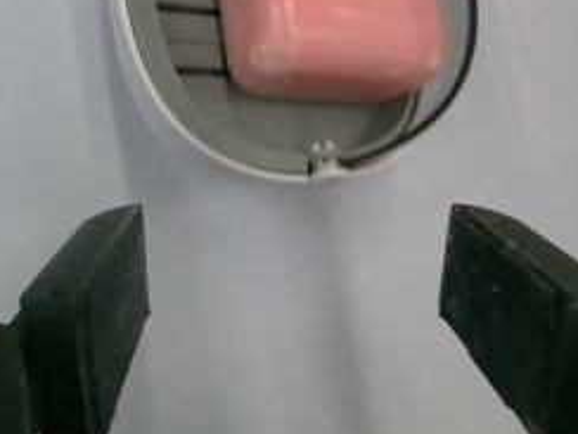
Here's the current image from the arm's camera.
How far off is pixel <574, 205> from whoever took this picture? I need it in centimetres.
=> Pixel <574, 205> sits about 17.3 centimetres away.
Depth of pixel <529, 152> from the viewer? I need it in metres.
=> The camera is 0.174 metres from pixel <529, 152>.
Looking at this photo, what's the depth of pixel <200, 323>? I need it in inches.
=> 6.3 inches, roughly.
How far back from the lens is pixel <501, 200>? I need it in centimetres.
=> The depth is 17.2 centimetres.
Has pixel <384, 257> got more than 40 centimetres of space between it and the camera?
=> No.
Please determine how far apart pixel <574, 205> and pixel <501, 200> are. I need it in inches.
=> Just about 0.9 inches.
